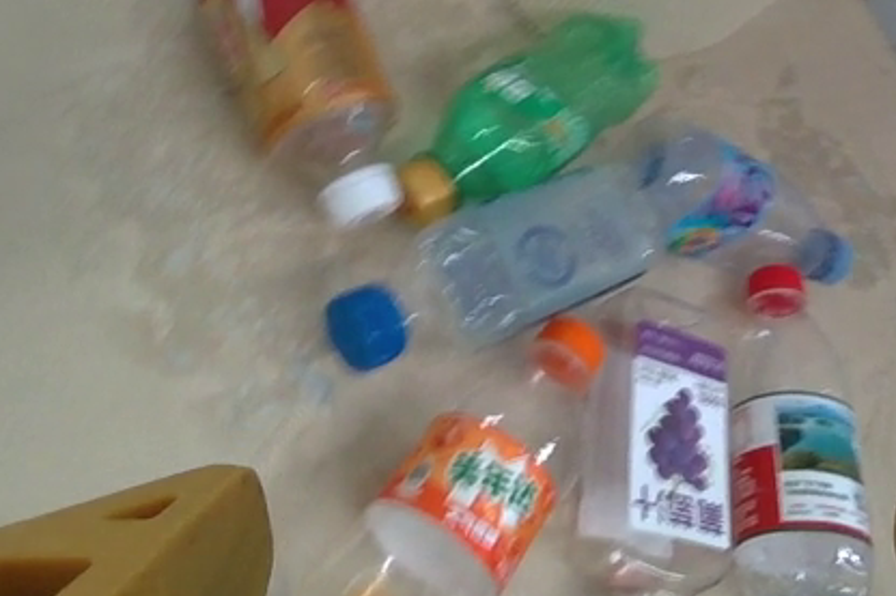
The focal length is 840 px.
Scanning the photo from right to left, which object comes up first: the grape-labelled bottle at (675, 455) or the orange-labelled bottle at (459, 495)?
The grape-labelled bottle.
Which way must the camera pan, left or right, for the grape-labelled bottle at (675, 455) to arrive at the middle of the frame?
Right.
